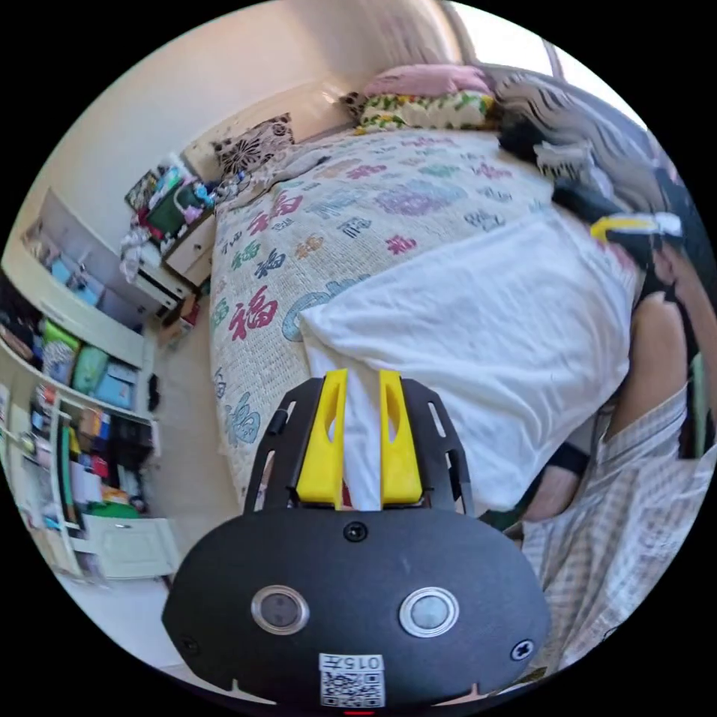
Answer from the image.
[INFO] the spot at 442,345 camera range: 227 mm
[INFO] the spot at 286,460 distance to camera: 68 mm
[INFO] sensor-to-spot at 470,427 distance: 183 mm
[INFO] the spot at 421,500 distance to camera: 58 mm
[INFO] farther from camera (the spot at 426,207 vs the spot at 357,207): The spot at 357,207
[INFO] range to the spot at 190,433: 1084 mm
